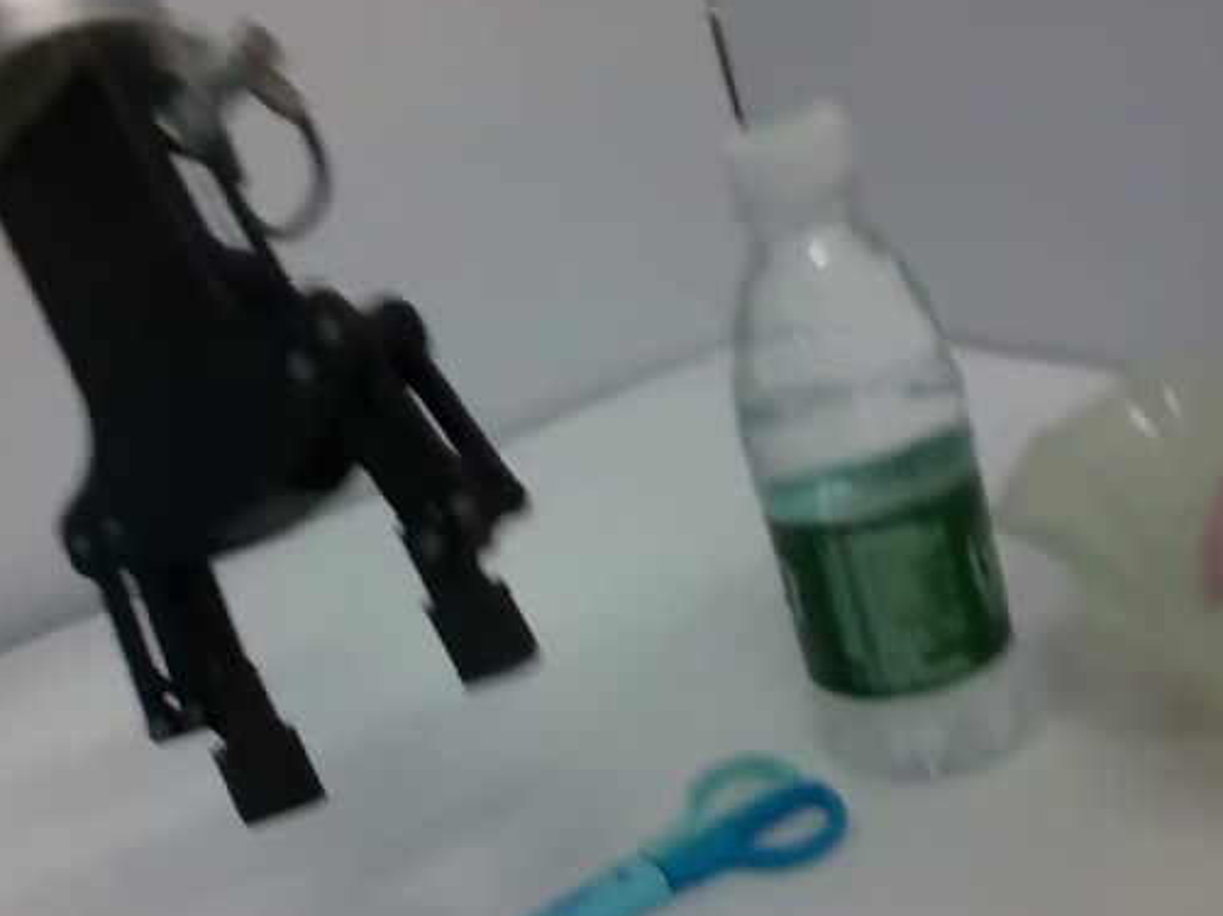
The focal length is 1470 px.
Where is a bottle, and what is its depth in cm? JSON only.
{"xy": [850, 406], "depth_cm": 37.5}
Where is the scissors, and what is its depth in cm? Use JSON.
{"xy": [743, 797], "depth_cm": 43.0}
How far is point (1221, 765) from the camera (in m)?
0.381
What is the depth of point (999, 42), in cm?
63.8
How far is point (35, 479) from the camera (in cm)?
78.4
